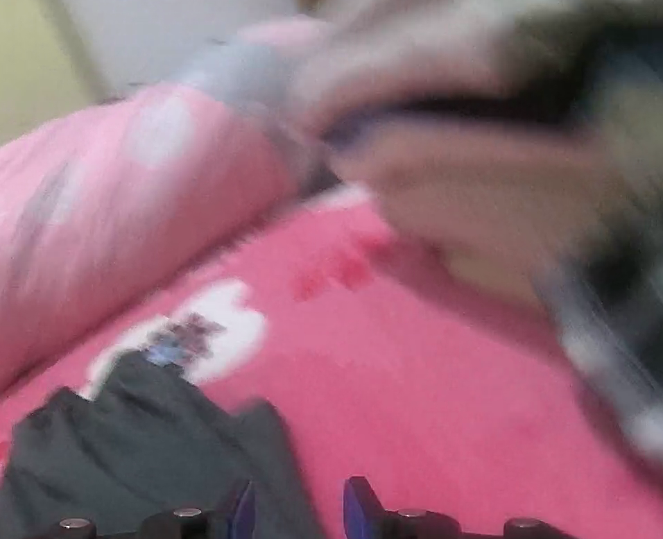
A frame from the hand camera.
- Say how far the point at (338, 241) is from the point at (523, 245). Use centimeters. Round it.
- 30 centimeters
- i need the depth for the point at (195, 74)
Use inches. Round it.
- 28 inches
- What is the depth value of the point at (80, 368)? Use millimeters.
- 555 millimeters
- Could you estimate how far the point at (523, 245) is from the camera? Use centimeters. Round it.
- 30 centimeters
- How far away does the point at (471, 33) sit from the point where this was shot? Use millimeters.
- 207 millimeters
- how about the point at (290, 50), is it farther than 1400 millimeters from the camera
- no
